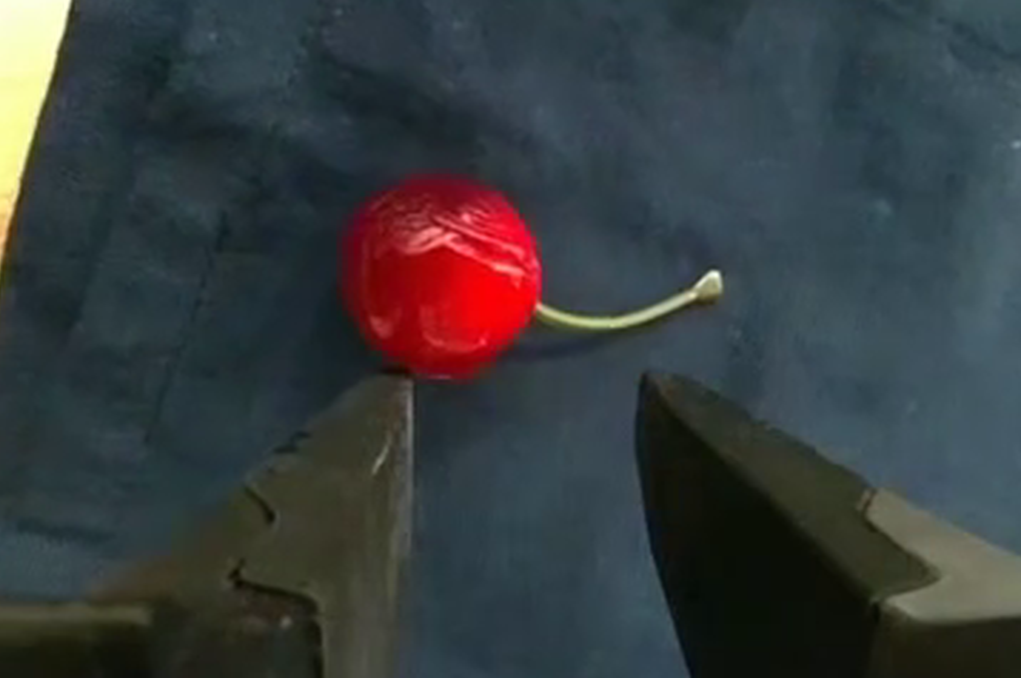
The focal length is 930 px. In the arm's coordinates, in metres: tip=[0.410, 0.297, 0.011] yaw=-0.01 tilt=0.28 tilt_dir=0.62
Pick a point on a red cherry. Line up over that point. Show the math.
Red cherry: at (443, 277)
Where the gripper would land: (520, 393)
Gap right in the image ≈ -0.012 m
Gap up in the image ≈ 0.019 m
Image right, in the arm's axes = (cos(yaw), sin(yaw)) = (cos(-0.01), sin(-0.01)) = (1.000, -0.010)
Image up, in the arm's axes = (-sin(yaw), cos(yaw)) = (0.010, 1.000)
Move = gap right × image right + gap up × image up = -0.012 × (1.000, -0.010) + 0.019 × (0.010, 1.000) = (-0.012, 0.019) m
Goal = tip + move = (0.410, 0.297) + (-0.012, 0.019) = (0.398, 0.316) m
Length of the move = √((-0.012)² + 0.019²) = 0.022 m
Lined up to begin with (within 0.02 m)? 0.022 ≥ 0.02, so no
